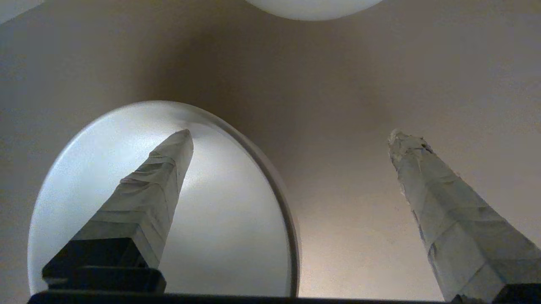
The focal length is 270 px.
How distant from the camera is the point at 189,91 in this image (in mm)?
183

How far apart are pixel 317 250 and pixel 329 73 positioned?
0.104 m

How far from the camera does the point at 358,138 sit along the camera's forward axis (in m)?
0.154

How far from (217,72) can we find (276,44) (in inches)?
1.65

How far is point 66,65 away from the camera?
0.215 m

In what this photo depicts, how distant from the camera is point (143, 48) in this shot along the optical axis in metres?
0.196

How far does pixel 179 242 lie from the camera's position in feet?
0.524

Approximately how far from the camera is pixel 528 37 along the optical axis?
137mm

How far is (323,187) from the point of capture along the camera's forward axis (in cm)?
15.9

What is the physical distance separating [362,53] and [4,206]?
0.294 metres

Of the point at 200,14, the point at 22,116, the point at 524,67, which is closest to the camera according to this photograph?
the point at 524,67

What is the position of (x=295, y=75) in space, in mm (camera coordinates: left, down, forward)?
(-14, -48, 167)

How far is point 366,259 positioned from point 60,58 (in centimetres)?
27.1

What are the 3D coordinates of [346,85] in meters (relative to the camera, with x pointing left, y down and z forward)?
(-0.043, -0.039, 0.157)

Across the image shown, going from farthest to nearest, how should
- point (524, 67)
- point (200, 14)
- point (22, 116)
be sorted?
point (22, 116) > point (200, 14) > point (524, 67)

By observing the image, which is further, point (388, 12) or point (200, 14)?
point (200, 14)

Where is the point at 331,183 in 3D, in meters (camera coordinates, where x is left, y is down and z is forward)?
(-0.035, 0.018, 0.157)

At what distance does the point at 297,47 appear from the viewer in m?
0.167

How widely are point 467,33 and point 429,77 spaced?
1.15 inches

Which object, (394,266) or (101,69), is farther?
(101,69)

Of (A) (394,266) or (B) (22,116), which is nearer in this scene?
(A) (394,266)

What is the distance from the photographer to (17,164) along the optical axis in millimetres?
220

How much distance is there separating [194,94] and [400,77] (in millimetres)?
127
